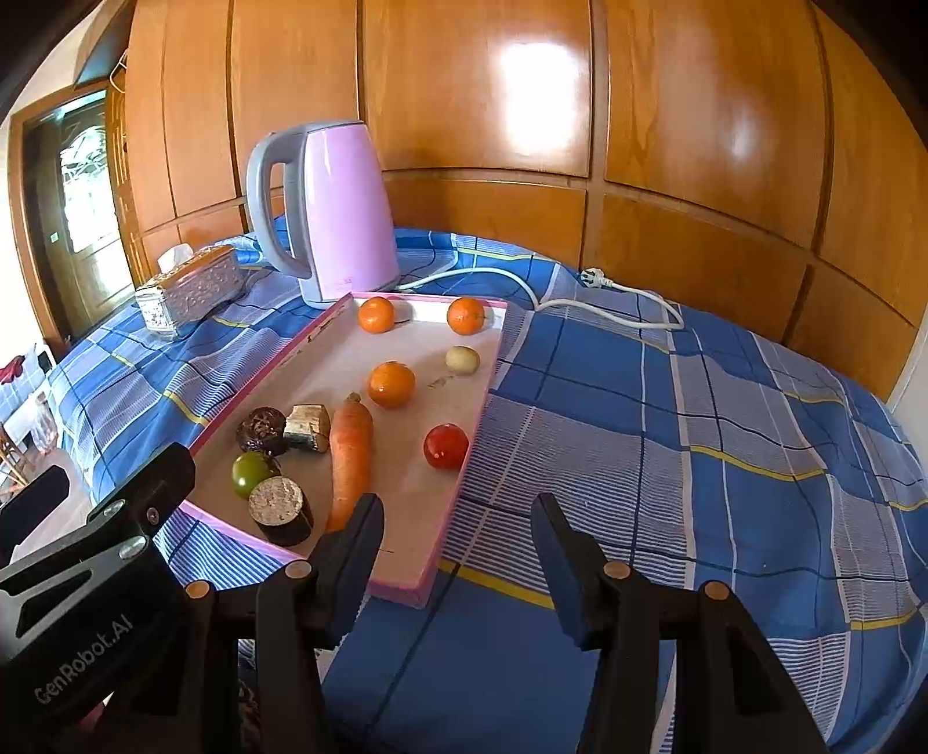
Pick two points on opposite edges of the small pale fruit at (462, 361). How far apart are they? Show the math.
Real size ~ 3.0 cm
Edge pixels: (445, 361), (480, 361)
Size in pixels = 480 - 445 = 35 px
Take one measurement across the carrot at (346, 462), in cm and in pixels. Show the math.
Real size ~ 2.6 cm
Edge pixels: (331, 462), (373, 464)
Size in pixels = sqrt((373 - 331)**2 + (464 - 462)**2) = 42 px
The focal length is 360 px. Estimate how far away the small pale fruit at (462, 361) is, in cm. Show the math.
Distance = focal length * real size / size in pixels = 360 * 3.0 / 35 = 30.9 cm
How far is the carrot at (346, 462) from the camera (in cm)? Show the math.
Distance = focal length * real size / size in pixels = 360 * 2.6 / 42 = 22.3 cm
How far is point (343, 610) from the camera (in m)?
0.07
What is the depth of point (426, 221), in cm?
55.2
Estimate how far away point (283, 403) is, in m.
0.28
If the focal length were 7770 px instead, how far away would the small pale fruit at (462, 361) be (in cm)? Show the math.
Distance = focal length * real size / size in pixels = 7770 * 3.0 / 35 = 666.0 cm
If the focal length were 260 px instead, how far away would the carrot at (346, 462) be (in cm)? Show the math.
Distance = focal length * real size / size in pixels = 260 * 2.6 / 42 = 16.1 cm
